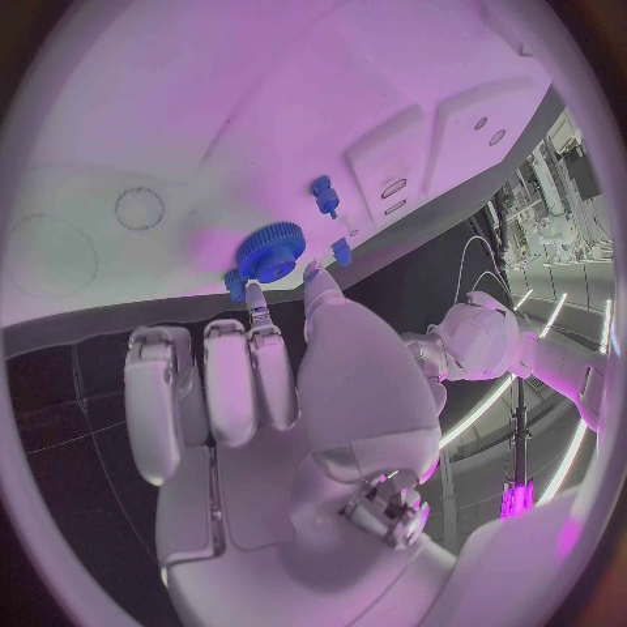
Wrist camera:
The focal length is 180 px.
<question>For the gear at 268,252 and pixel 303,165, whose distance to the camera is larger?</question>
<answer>the gear at 268,252</answer>
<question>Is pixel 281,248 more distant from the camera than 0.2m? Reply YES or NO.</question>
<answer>NO</answer>
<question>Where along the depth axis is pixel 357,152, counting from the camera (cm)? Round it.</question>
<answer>8cm</answer>
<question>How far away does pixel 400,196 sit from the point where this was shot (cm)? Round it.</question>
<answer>14cm</answer>
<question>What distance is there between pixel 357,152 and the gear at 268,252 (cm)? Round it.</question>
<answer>8cm</answer>
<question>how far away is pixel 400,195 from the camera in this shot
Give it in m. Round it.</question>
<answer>0.13m</answer>
